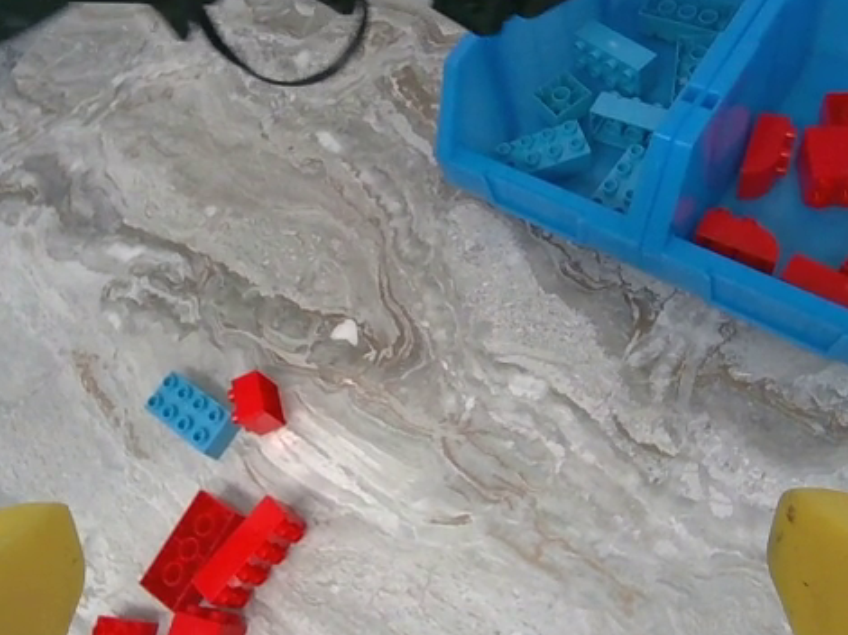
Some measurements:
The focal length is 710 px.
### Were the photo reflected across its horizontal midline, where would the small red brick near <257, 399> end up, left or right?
left

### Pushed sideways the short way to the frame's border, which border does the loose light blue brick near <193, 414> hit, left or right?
left

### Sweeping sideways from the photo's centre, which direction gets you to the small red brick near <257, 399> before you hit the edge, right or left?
left

